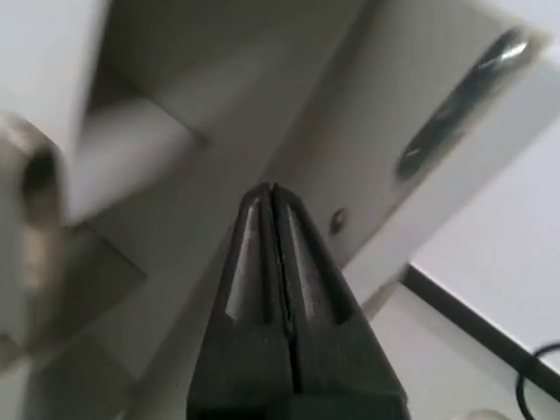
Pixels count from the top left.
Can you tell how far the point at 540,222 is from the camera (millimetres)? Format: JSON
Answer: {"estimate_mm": 1130}
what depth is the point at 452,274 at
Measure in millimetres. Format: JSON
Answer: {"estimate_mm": 1272}
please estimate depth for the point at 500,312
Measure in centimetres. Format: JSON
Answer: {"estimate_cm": 124.3}
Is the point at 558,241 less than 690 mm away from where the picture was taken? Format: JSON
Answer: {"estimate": false}
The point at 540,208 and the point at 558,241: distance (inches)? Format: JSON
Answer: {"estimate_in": 5.1}
